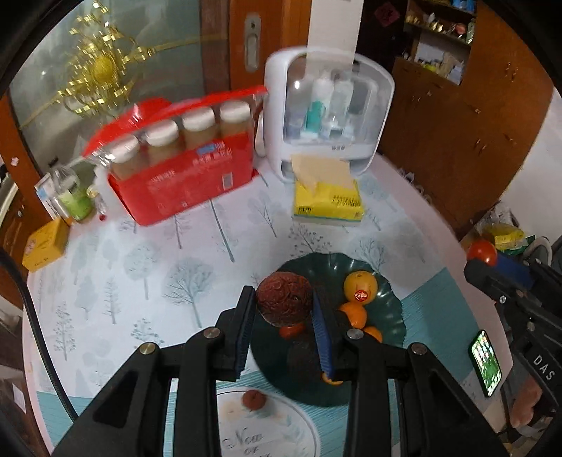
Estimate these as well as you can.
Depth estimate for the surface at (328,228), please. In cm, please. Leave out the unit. 40.7
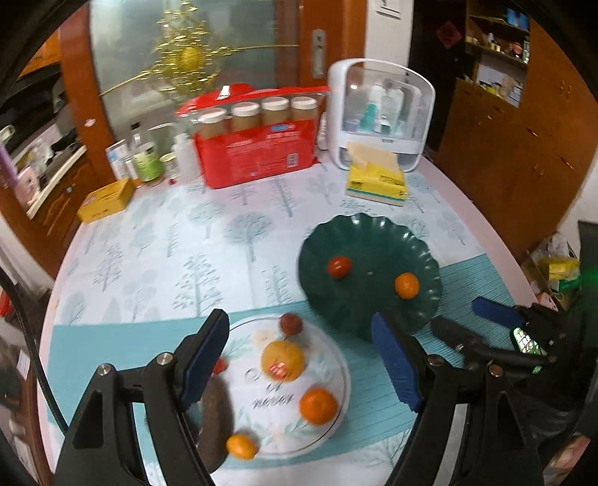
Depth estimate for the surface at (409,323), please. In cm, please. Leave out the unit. 28.9
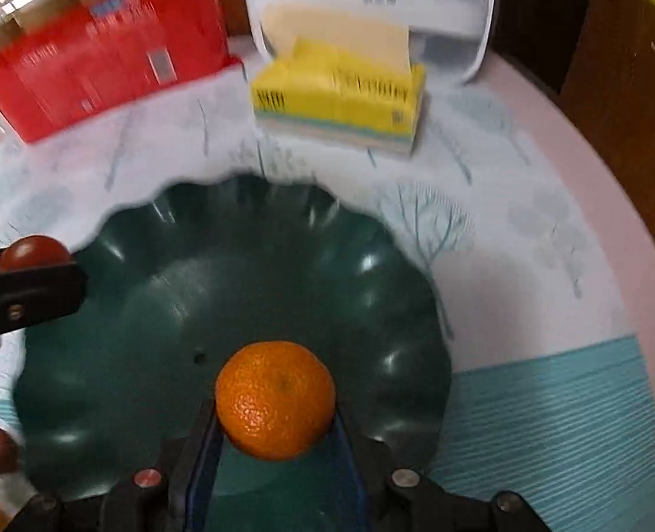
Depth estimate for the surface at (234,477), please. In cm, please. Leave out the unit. 14.1
